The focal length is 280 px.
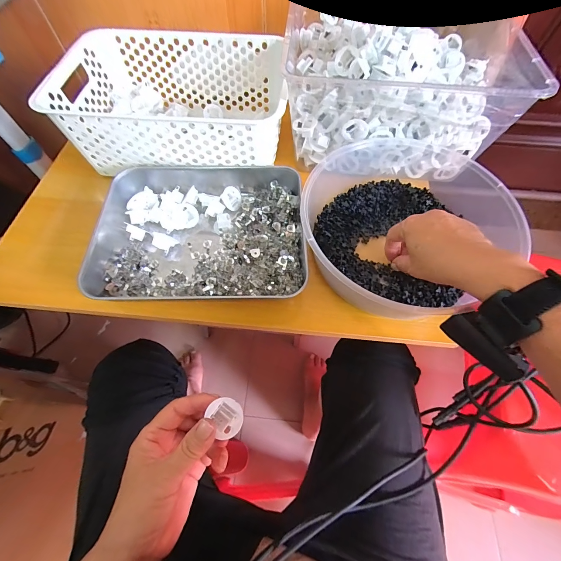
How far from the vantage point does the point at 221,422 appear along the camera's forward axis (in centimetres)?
24.9

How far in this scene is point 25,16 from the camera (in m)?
0.598

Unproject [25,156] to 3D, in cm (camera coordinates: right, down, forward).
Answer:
(-57.1, -27.9, 63.3)

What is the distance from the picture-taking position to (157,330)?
825 mm

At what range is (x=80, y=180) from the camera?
502mm

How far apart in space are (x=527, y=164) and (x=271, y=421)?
4.310ft

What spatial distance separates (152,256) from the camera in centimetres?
37.4

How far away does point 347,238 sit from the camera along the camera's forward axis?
0.373m

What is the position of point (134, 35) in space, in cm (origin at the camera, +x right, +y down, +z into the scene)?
(-21.7, -36.3, 41.8)

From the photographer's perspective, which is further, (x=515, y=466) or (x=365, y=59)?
(x=365, y=59)

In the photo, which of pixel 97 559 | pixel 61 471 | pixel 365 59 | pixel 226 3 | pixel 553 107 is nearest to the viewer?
pixel 97 559

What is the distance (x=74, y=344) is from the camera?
32.33 inches

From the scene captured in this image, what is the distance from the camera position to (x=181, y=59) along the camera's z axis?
443 mm

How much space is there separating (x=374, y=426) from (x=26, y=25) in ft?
3.327

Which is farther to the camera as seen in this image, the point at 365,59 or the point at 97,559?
the point at 365,59

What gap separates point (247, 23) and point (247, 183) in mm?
381

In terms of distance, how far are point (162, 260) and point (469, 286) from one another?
0.343 meters

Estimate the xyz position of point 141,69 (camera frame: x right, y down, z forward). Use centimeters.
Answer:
(-22.5, -34.2, 45.6)

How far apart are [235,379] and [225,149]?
629mm

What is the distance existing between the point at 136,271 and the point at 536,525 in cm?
91.5

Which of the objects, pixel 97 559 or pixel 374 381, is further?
pixel 374 381

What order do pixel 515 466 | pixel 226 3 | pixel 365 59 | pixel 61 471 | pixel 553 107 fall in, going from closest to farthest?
1. pixel 515 466
2. pixel 365 59
3. pixel 61 471
4. pixel 226 3
5. pixel 553 107

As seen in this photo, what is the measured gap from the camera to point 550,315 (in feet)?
0.634
